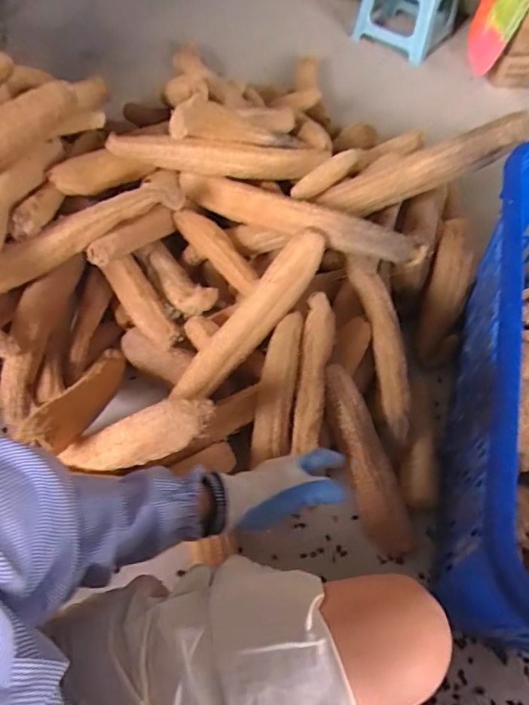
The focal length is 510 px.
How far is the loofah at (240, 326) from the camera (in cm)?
85.2
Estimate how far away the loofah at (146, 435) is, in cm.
74.6
